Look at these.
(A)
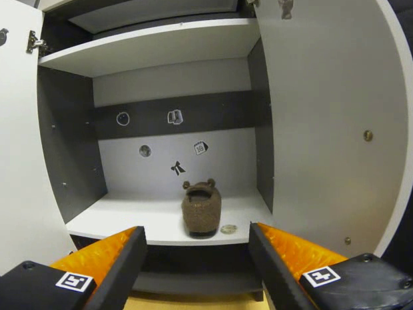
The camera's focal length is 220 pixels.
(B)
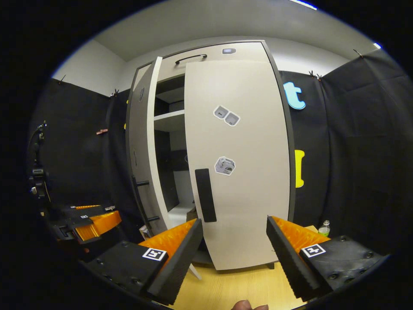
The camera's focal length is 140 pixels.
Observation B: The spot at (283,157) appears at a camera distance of 12in.
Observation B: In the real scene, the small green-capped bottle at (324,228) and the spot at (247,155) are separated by 24in, point to point.
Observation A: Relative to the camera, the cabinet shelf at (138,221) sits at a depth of 19in.
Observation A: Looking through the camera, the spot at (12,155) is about 10in away.
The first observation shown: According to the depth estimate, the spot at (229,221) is 19in from the camera.
